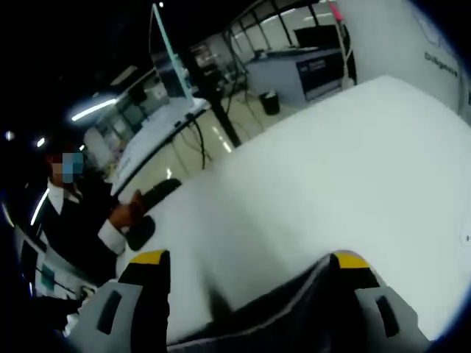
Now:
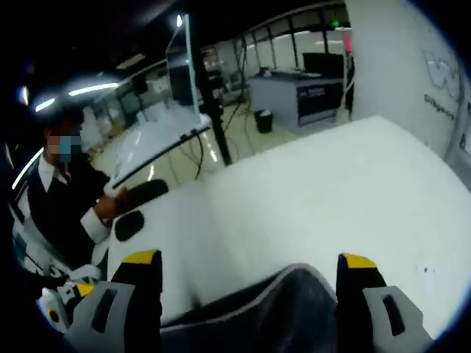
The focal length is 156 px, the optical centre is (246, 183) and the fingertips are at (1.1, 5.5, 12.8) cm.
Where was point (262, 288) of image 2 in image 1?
[297, 288]
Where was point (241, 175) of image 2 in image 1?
[251, 156]
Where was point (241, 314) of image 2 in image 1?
[272, 323]
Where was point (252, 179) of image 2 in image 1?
[264, 157]
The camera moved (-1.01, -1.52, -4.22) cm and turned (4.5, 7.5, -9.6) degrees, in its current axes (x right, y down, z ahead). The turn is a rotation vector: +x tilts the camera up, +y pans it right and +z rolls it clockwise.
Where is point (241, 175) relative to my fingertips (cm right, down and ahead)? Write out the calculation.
Match in image 1: (251, 156)
Lens distortion: small
With the camera's turn undone = (251, 156) rotated by (-4.5, -7.5, 9.6) degrees = (234, 168)
Shift in x = 234 − 241 = -7 px, too small to triangulate
Depth ≈ 36.1 cm
Right of the camera ≈ -1.0 cm
Down from the camera ≈ -1.9 cm
Offset = (right, down, depth) − fingertips = (-1.0, -1.9, 36.1) − (1.1, 5.5, 12.8) = (-2.1, -7.4, 23.3) cm
Between the fingers? no
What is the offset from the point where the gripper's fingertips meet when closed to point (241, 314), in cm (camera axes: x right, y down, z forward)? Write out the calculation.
Match in image 1: (272, 323)
Lens distortion: noticeable, but triangulation still works here
With the camera's turn undone = (272, 323) rotated by (-4.5, -7.5, 9.6) degrees = (226, 347)
Shift in y = 347 − 314 = 33 px
Pixels from centre = 347 − 183 = 164 px
Depth = (focal length × move down − pixels from centre × move ahead) ÷ shift = (156 × (-1.52) − 164 × (-4.22)) ÷ 33 = (-237.12 − (-692.08)) ÷ 33 = 454.96 ÷ 33 = 13.8 cm
Right of the camera ≈ -0.5 cm
Down from the camera ≈ 15.8 cm
Offset = (right, down, depth) − fingertips = (-0.5, 15.8, 13.8) − (1.1, 5.5, 12.8) = (-1.6, 10.3, 1.0) cm
Between the fingers? no
